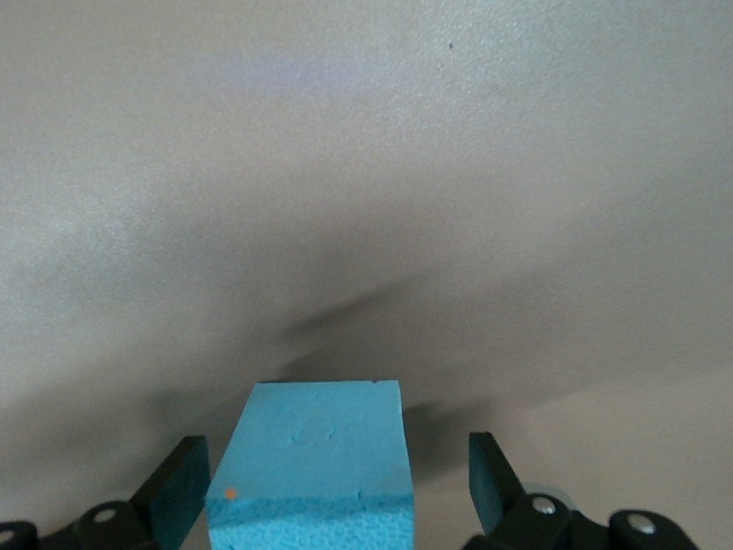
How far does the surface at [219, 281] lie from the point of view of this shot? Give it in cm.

16.6 centimeters

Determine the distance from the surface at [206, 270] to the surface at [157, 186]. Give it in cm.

3.4 centimeters

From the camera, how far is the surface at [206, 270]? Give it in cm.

16.5 centimeters

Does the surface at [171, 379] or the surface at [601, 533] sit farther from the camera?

The surface at [171, 379]

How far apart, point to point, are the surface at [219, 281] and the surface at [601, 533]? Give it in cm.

14.0 centimeters

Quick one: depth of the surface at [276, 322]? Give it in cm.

17.1 centimeters

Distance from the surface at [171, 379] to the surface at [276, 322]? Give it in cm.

5.1 centimeters

